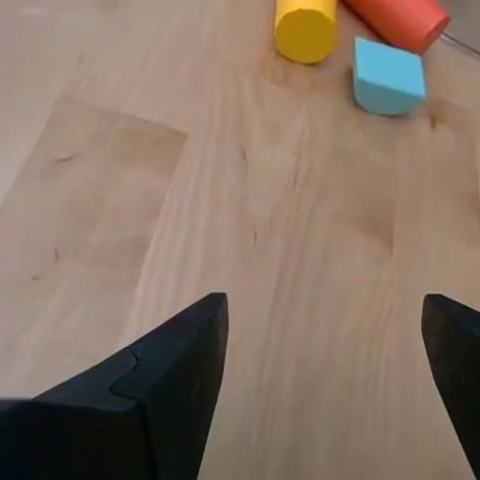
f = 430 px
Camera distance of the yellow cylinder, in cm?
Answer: Its depth is about 19.2 centimetres.
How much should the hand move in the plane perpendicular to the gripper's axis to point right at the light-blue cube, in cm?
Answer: Move 3.8 centimetres right and 5.5 centimetres up.
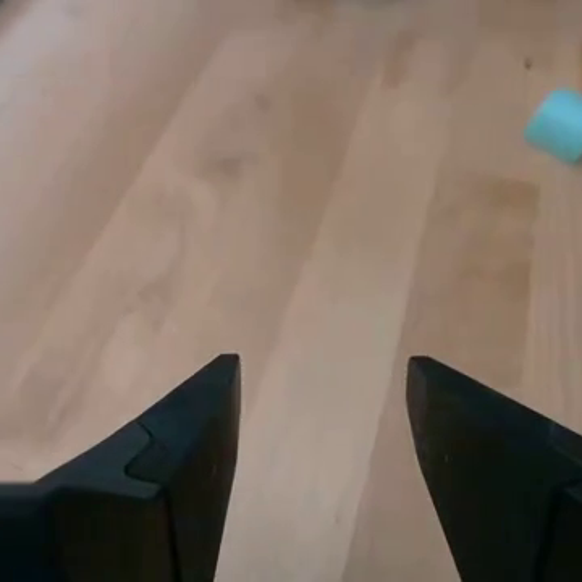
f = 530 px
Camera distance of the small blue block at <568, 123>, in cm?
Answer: Its depth is about 25.1 centimetres.
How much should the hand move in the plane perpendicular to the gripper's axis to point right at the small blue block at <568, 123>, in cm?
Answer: Move 13.0 centimetres right and 4.8 centimetres up.
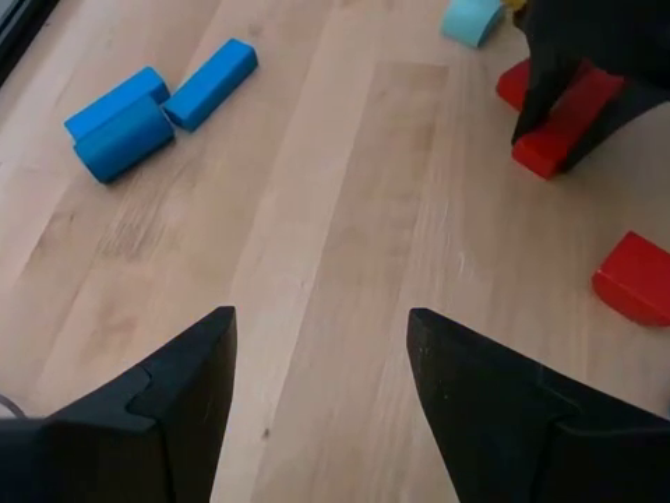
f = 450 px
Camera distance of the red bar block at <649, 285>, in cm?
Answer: Its depth is about 20.8 centimetres.
